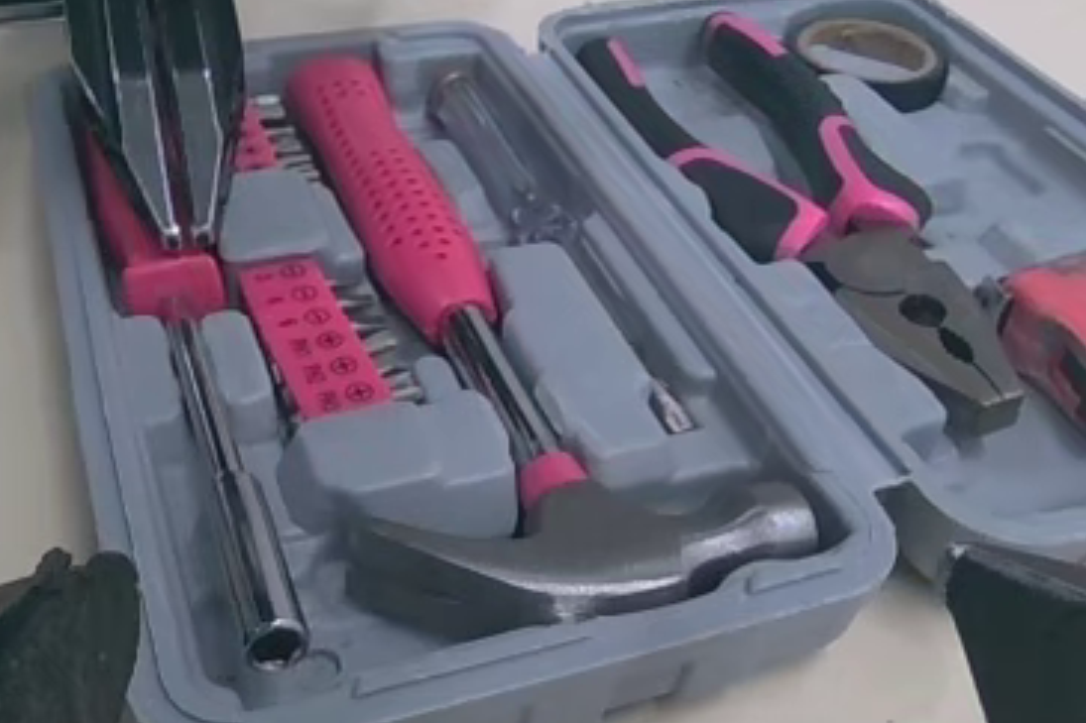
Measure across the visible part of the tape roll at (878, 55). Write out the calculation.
Real span ≈ 4.3 cm
Endpoints: (809, 21), (945, 88)
Span in the image = √((945 − 809)² + (88 − 21)²) = 152 px
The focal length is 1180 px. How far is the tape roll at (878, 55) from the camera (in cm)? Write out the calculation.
Depth = focal length × real span / span in the image = 1180 × 4.3 / 152 = 33.4 cm
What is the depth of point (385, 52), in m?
0.291
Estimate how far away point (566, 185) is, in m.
0.258
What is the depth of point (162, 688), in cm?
16.0
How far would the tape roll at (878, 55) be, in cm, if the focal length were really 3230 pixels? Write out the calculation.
Depth = focal length × real span / span in the image = 3230 × 4.3 / 152 = 91.4 cm
